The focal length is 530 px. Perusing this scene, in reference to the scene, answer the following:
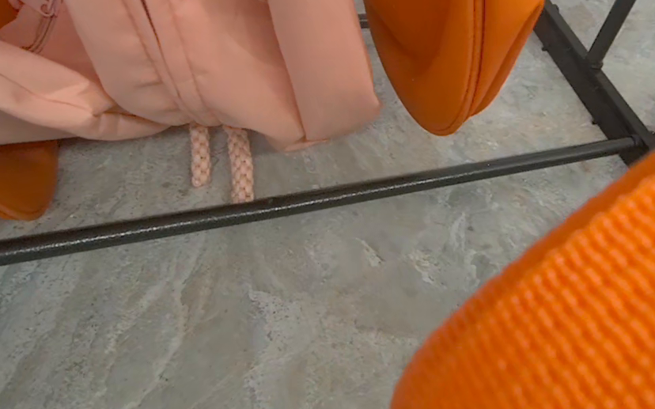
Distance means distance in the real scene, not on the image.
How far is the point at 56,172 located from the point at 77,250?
6.9cm

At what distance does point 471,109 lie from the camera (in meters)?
0.280

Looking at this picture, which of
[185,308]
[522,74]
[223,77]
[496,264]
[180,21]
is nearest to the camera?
[180,21]

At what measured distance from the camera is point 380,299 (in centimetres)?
35.4

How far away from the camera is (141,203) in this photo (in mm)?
385

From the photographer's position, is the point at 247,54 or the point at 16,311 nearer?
the point at 247,54

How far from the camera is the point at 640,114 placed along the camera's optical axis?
1.573ft

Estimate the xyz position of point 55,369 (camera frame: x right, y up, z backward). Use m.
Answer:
(-0.141, -0.080, -0.323)

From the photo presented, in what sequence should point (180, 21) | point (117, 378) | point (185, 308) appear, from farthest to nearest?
point (185, 308)
point (117, 378)
point (180, 21)

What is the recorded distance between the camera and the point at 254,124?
27.0cm

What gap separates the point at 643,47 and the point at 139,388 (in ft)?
1.879

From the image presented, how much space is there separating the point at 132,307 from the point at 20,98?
152mm

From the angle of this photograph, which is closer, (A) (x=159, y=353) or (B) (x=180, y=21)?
(B) (x=180, y=21)

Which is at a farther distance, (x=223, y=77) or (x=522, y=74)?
(x=522, y=74)

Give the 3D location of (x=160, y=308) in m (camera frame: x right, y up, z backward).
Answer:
(-0.095, -0.056, -0.345)

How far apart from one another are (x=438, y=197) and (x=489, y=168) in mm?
48

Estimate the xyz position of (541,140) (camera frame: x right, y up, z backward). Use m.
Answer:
(0.192, 0.053, -0.447)

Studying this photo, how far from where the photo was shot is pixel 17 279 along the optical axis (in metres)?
0.351

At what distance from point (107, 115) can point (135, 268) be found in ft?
0.423

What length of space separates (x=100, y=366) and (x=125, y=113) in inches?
5.51

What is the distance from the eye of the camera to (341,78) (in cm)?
23.8

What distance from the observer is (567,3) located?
580 mm

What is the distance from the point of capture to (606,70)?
51.4 cm
